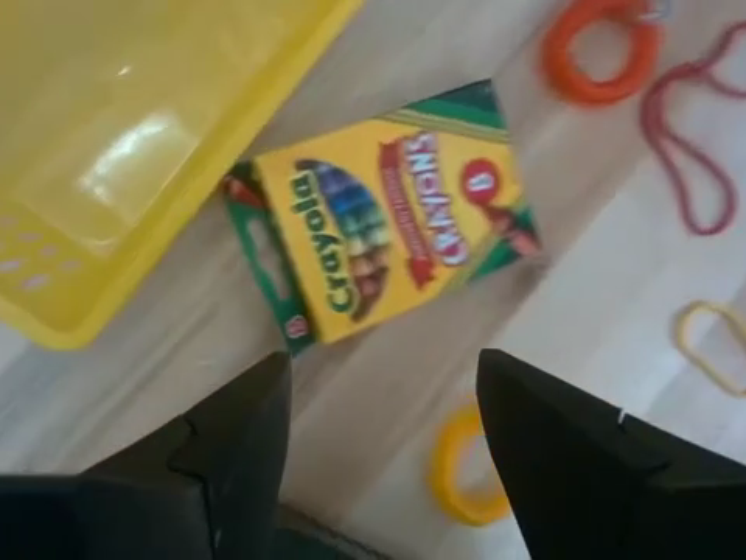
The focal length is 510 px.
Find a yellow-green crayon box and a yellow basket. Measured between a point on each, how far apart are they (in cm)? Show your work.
Yellow-green crayon box: at (379, 218), depth ~ 17.9 cm
Yellow basket: at (78, 126), depth ~ 16.2 cm
Difference across the image ~ 10.3 cm
Depth difference = 17.9 - 16.2 = 1.7 cm
Total distance = sqrt(difference across the image**2 + depth difference**2) = sqrt(10.3**2 + 1.7**2) = 10.4 cm
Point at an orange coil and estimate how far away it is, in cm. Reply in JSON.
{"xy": [603, 45], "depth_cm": 21.5}
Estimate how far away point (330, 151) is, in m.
0.174
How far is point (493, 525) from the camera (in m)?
0.218
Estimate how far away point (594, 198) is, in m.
0.220
